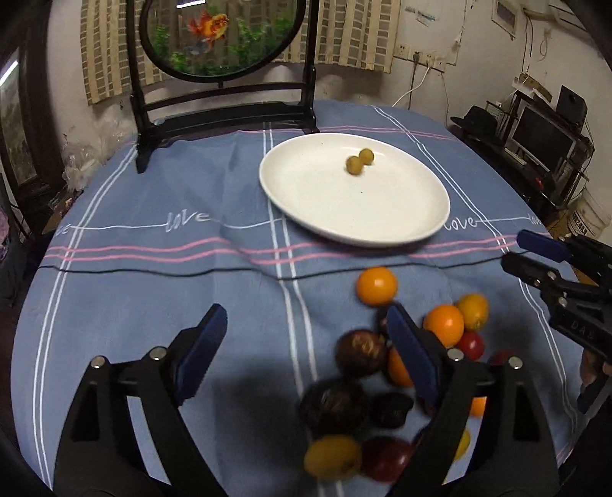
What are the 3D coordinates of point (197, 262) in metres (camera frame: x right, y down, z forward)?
(-0.106, 0.019, 0.213)

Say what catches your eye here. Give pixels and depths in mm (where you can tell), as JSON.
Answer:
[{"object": "white plate", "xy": [325, 199], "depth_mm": 289}, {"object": "round goldfish screen", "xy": [222, 34]}, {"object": "monitor", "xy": [542, 138]}]

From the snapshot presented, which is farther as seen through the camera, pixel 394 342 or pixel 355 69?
pixel 355 69

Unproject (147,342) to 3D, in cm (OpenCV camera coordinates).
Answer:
(-13.7, 8.7, 15.7)

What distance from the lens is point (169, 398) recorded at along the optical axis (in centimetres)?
4.9

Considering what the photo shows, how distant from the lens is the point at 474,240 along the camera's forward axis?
0.260m

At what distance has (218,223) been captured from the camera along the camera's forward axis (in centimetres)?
24.8

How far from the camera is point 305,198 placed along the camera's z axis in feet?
0.941

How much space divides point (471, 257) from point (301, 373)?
238 millimetres

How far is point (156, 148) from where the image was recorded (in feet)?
1.282

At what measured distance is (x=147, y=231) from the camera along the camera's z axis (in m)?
0.240

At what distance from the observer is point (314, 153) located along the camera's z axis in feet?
1.154

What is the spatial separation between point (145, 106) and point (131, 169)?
130 millimetres

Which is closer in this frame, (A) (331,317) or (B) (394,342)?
(B) (394,342)

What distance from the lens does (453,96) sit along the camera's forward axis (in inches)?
37.74

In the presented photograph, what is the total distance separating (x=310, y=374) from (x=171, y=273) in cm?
16.2

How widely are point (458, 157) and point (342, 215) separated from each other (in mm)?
359

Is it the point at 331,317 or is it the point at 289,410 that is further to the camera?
the point at 331,317
